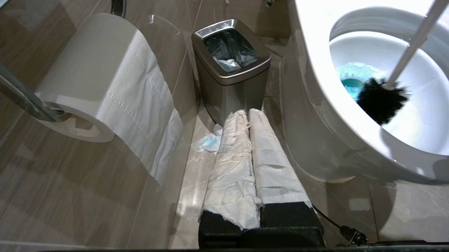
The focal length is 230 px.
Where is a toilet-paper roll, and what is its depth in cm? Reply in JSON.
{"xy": [103, 83], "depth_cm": 18.4}
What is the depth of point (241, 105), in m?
0.73
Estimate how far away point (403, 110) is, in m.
0.55
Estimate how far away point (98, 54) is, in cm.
19.1
